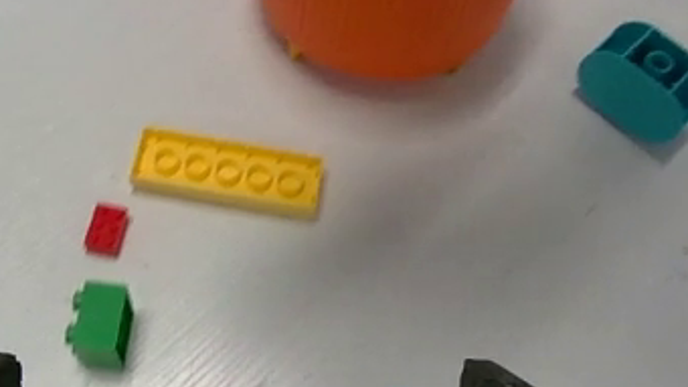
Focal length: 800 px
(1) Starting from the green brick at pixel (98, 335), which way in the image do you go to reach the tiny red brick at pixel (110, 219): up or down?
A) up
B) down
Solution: A) up
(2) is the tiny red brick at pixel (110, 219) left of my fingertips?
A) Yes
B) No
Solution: A) Yes
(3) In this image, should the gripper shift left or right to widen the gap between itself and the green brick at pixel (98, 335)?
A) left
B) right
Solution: B) right
